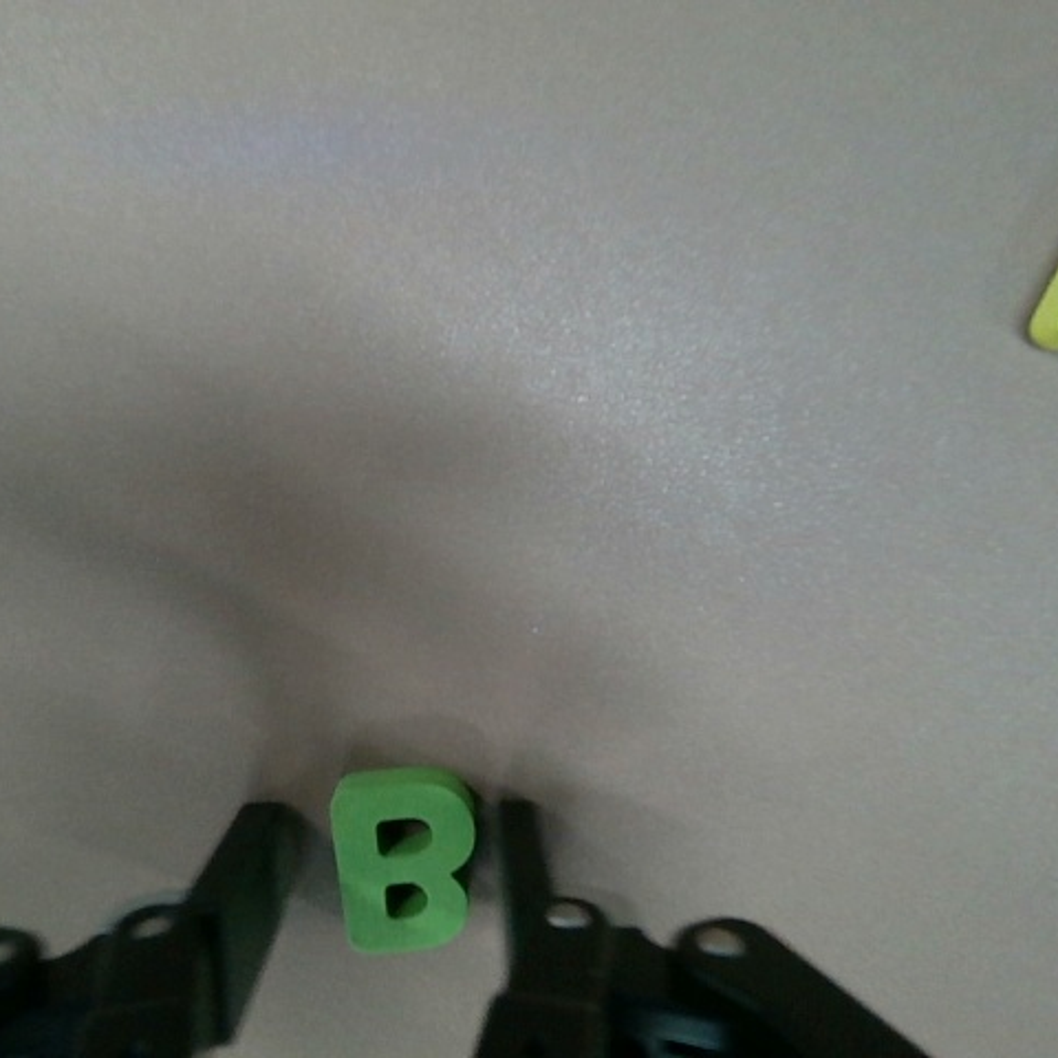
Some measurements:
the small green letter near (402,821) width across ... 1 inch
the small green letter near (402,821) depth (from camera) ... 6 inches
